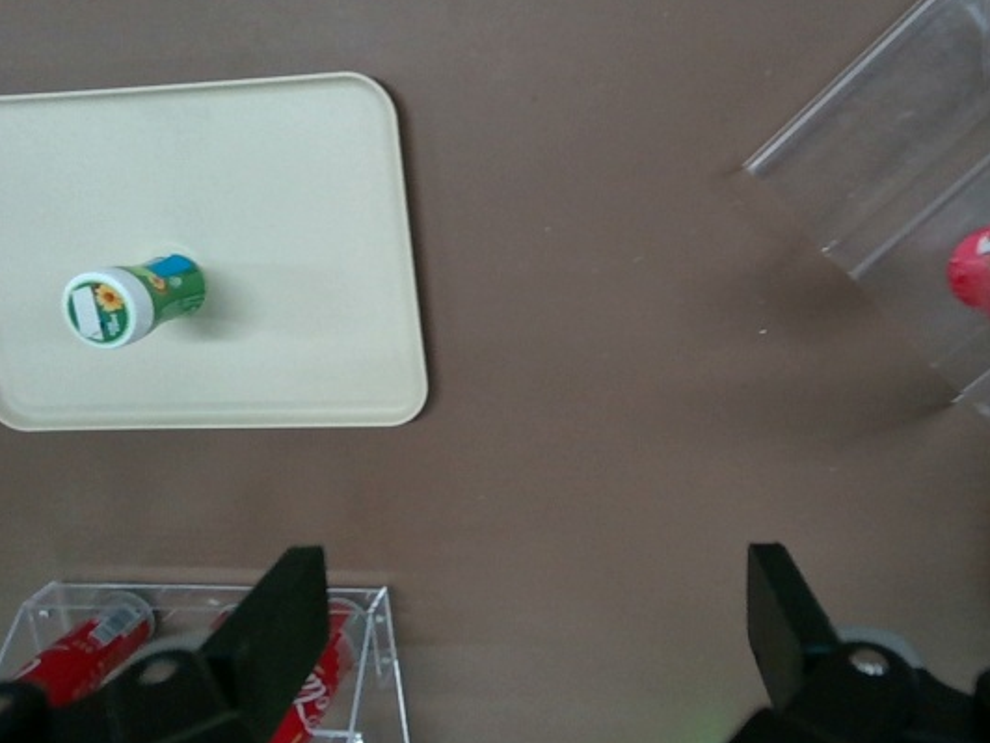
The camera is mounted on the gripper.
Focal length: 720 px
how much to move the arm left or right and up or down so it lines up with the gum at (131,298)
I need it in metres. Round it. Digits only. Positive means left and up.
=> [+0.30, +0.01]
Can you see the tray? Yes or no?
=> yes
